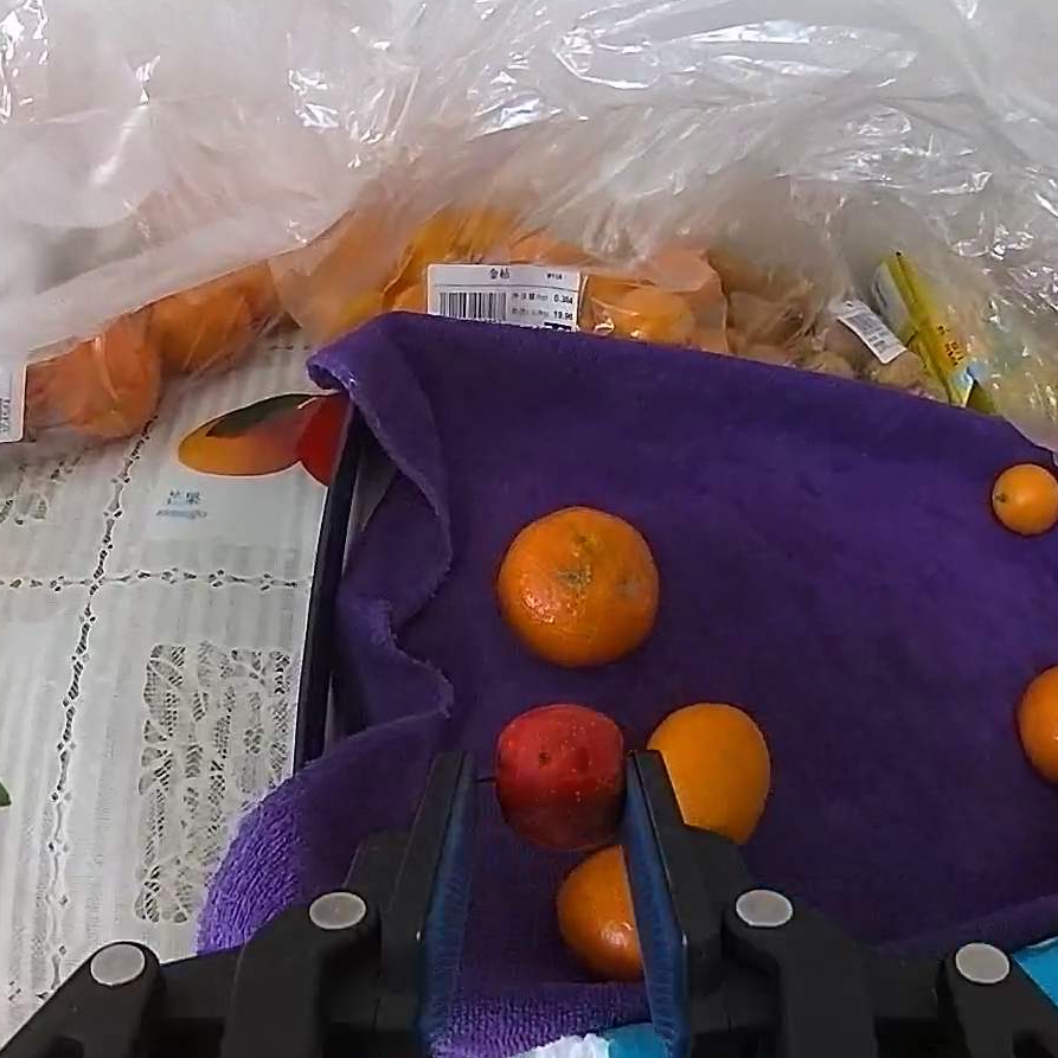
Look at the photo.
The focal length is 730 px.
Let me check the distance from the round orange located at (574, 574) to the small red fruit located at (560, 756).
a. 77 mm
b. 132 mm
a
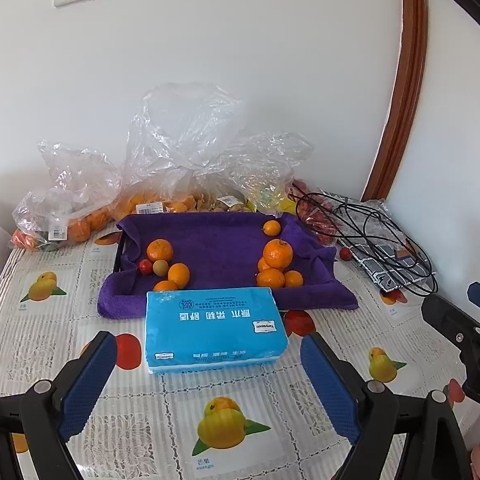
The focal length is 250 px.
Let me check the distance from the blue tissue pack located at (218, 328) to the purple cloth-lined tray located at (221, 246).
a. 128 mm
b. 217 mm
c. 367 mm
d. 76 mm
b
